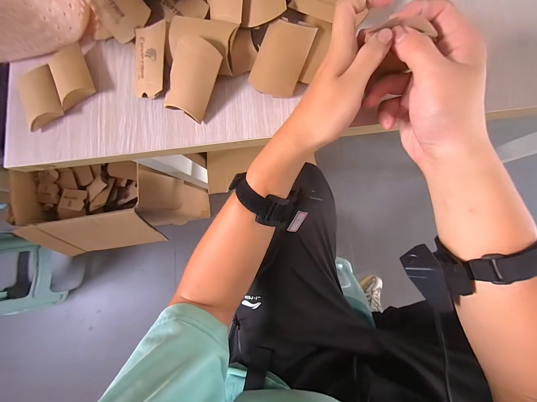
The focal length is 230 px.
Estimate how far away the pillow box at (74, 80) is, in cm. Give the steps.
Edges: (61, 49), (80, 102)
Actual span ≈ 7.4 cm
Apparent span = √((80 - 61)² + (102 - 49)²) = 56 px
Distance = focal length · actual span / apparent span = 230 · 7.4 / 56 = 30.4 cm
